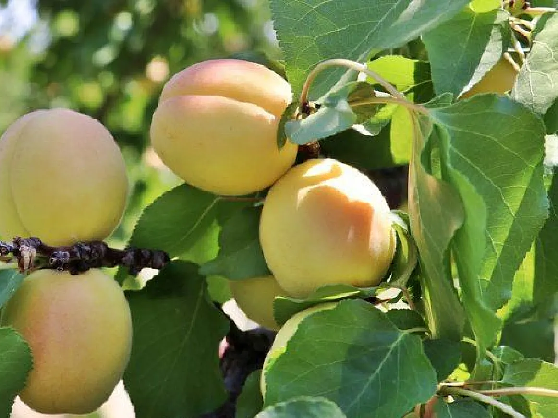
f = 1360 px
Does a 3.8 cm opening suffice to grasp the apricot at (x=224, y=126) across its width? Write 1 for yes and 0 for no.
0

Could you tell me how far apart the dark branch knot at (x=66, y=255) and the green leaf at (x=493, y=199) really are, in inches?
6.1 in

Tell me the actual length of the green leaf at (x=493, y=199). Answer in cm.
8.2 cm

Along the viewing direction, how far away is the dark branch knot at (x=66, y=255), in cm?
49.8 cm

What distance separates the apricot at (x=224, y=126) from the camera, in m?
0.479 m

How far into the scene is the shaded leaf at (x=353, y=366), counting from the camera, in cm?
43.0 cm

